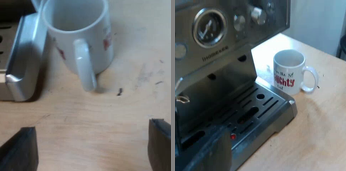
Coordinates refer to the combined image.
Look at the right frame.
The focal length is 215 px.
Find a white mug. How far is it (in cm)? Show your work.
Location: (288, 72)
Endpoints: (295, 49), (296, 93)
Size in the image = √((296 − 295)² + (93 − 49)²) = 44 px
Real size ≈ 11.4 cm
Distance from the camera = focal length × real size / size in the image = 215 × 11.4 / 44 = 55.7 cm
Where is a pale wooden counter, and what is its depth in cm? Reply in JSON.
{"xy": [334, 117], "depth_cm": 52.5}
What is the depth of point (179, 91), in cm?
25.2
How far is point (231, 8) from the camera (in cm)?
26.1
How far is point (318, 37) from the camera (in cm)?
147.5
